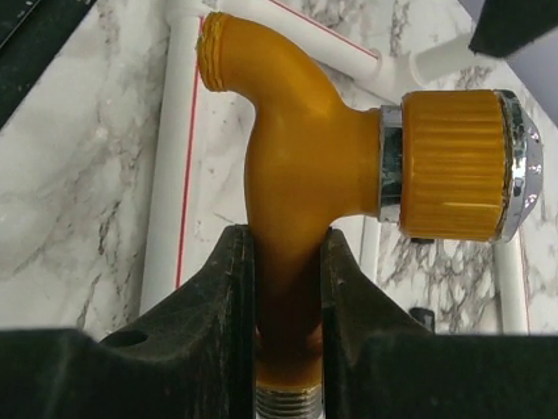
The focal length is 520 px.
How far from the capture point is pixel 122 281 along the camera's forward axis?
28.0 cm

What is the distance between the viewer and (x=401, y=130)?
11.5 cm

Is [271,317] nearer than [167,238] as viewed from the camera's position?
Yes

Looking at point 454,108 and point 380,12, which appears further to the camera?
point 380,12

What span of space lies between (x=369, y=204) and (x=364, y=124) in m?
0.019

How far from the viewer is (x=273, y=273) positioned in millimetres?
128

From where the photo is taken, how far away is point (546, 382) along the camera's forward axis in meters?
0.032

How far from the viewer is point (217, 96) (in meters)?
0.337

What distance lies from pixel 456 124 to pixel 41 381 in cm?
9.9

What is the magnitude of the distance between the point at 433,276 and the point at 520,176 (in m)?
0.364

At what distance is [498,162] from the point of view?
10.8 cm

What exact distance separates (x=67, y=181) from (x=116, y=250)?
43 millimetres

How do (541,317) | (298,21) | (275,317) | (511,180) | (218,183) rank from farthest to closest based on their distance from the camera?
(541,317) > (298,21) > (218,183) > (275,317) > (511,180)

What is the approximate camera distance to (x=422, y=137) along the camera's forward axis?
0.112 metres

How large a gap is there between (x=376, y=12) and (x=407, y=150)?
39.8cm

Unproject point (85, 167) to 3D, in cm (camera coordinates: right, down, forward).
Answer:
(-10.2, -2.3, 27.7)

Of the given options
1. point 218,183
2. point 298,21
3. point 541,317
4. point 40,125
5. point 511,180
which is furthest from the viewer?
point 541,317

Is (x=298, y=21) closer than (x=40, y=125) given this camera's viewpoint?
No

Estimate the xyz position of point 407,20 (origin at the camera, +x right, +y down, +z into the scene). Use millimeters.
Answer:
(129, -190, 498)

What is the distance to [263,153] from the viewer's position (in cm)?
12.4

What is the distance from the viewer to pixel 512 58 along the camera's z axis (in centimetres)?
68.9

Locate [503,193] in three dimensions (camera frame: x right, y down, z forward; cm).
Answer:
(4.9, -0.3, 10.9)

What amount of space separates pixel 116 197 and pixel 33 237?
0.046 m
